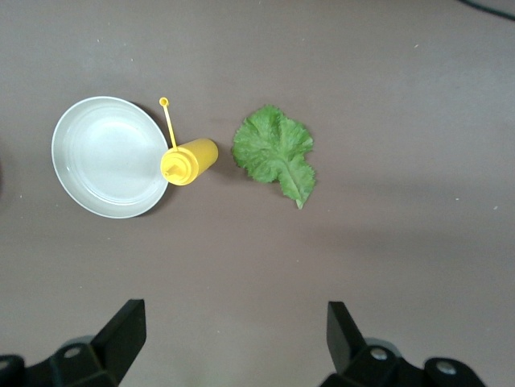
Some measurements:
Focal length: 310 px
1. Relative move from jaws to the lettuce? Use cm. Just the number. Count right and down and forward as positive.
(+3.4, -10.2, +34.2)
